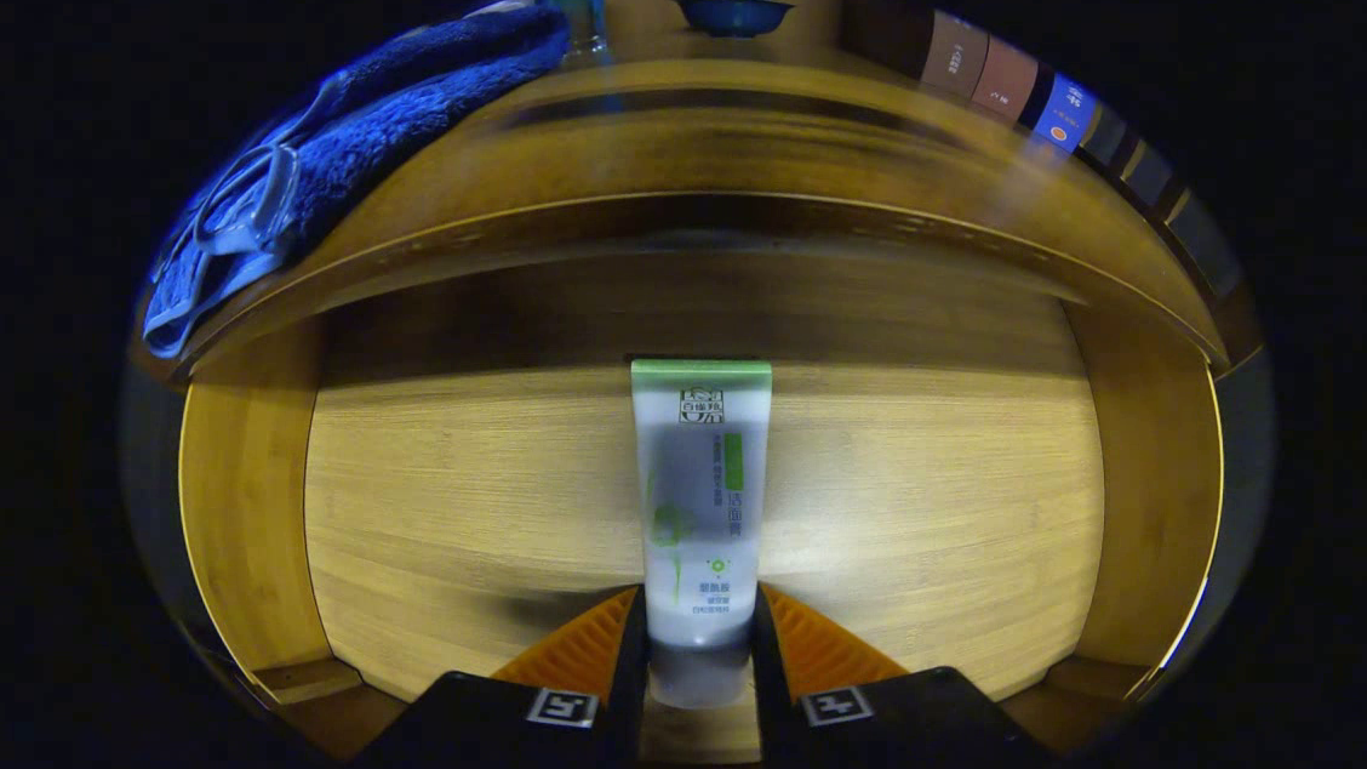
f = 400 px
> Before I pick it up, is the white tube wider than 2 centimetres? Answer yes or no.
yes
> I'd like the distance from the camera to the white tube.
11.2 centimetres
